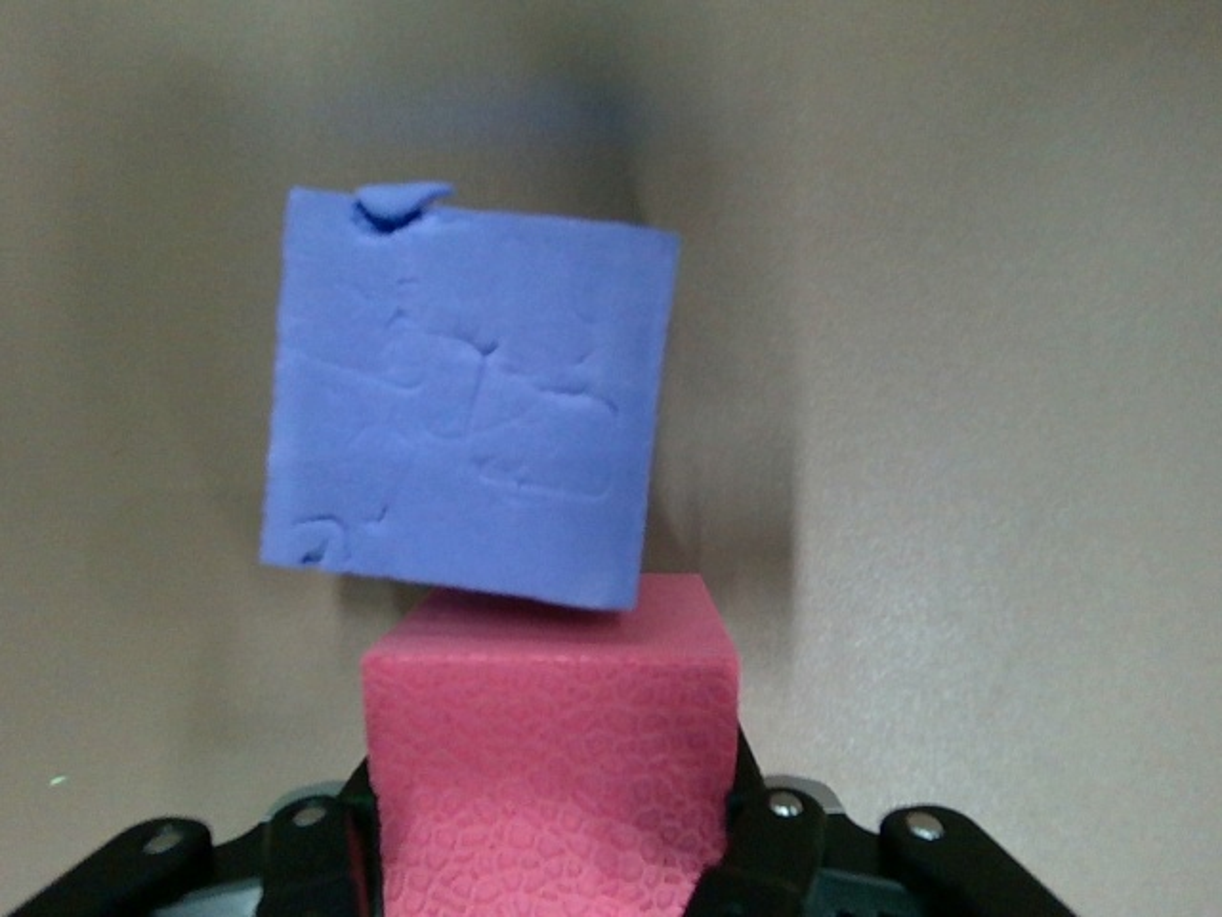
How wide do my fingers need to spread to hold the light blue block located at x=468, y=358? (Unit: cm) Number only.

6.0

